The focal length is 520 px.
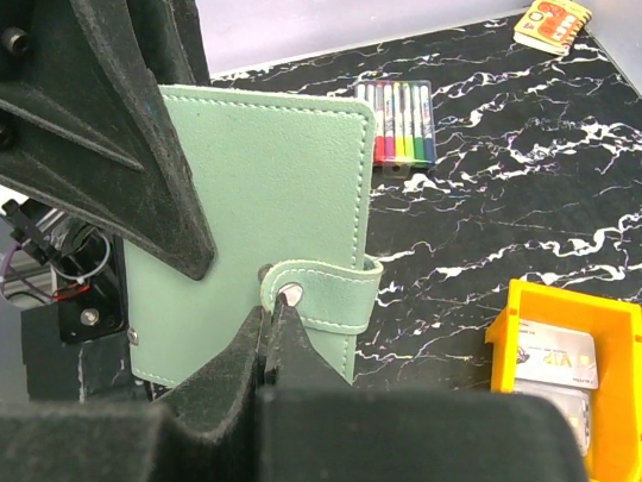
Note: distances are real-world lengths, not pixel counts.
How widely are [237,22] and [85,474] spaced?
789 mm

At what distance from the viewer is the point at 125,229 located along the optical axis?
15.3cm

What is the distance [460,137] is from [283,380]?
0.651 meters

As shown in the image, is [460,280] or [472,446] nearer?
[472,446]

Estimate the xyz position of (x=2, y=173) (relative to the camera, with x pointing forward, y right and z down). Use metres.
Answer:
(0.146, -0.093, -0.020)

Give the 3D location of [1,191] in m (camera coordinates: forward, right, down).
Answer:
(0.437, -0.279, -0.044)

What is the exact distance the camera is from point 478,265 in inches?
23.35

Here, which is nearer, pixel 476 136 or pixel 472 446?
pixel 472 446

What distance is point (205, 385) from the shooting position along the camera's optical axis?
0.276ft

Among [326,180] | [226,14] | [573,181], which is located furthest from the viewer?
[226,14]

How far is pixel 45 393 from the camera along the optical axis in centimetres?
51.4

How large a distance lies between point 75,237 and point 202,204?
0.398m

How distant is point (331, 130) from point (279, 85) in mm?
637

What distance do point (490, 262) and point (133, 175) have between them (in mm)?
514

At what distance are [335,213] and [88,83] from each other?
7.6 centimetres

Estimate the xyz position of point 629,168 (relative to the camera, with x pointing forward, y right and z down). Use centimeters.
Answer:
(66.5, 38.9, -9.1)

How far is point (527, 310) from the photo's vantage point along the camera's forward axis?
0.525m

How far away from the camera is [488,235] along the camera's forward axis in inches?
24.17

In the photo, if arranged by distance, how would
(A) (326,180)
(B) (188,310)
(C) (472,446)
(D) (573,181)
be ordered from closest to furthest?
(C) (472,446)
(A) (326,180)
(B) (188,310)
(D) (573,181)

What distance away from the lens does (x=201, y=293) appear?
161 mm

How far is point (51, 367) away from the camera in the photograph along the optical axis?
0.528 m

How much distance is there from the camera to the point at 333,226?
14.2 centimetres
